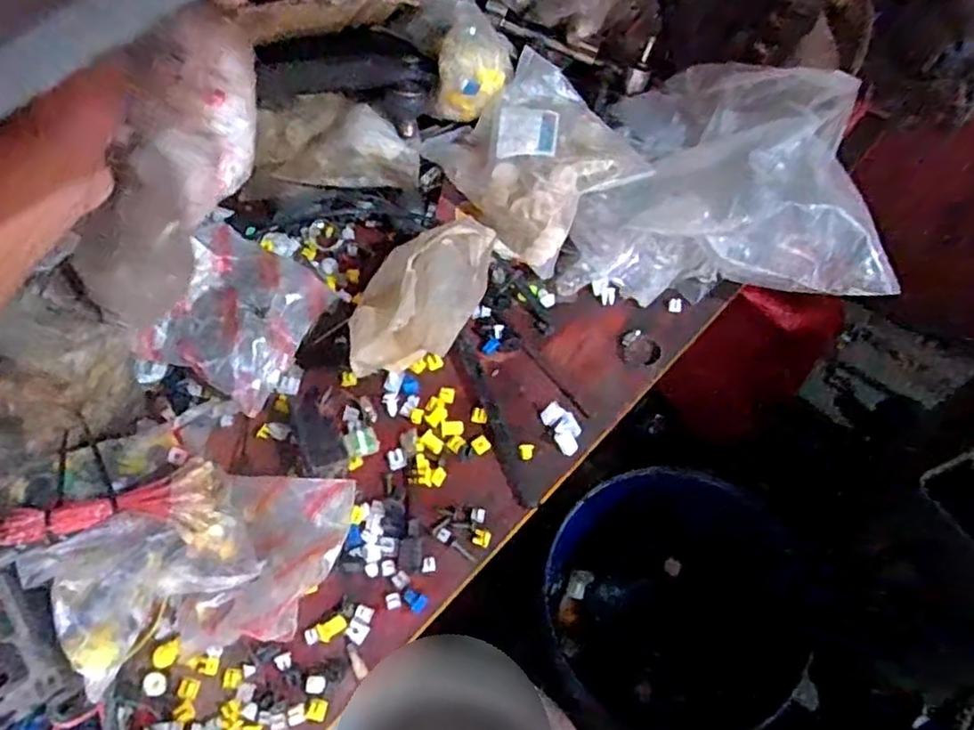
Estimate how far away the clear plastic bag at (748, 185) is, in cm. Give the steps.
Edge pixels: (555, 280), (898, 280)
True size: about 30.3 cm
Size in the image = 898 - 555 = 343 px
Focal length: about 680 px
Distance = focal length * true size / size in the image = 680 * 30.3 / 343 = 60.1 cm
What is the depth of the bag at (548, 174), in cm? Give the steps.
Edge pixels: (422, 142), (550, 276)
True size: about 17.3 cm
Size in the image = sqrt((550 - 422)^2 + (276 - 142)^2) = 185 px
Distance = focal length * true size / size in the image = 680 * 17.3 / 185 = 63.6 cm
